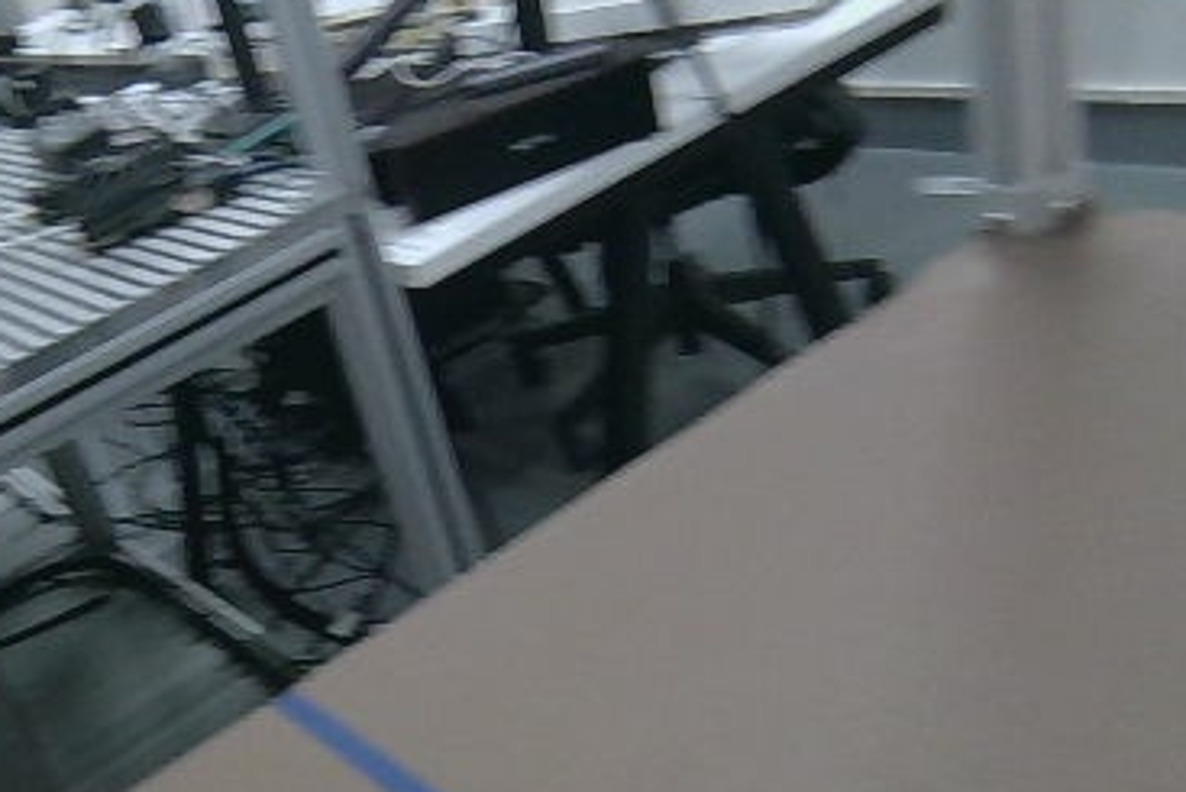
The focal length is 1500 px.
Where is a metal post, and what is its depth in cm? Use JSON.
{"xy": [1026, 114], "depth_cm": 64.5}
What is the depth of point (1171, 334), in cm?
54.1
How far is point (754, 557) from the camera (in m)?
0.498
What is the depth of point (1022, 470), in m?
0.498
